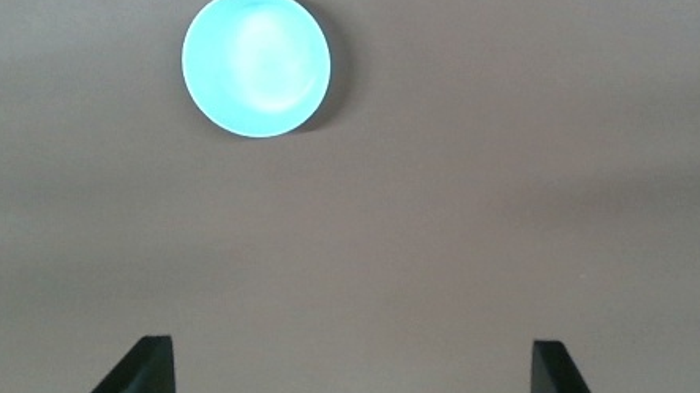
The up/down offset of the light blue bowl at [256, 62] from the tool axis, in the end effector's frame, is 7.7 cm up.
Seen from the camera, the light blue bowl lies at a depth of 52.9 cm.
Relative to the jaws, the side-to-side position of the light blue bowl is 10.9 cm to the left.
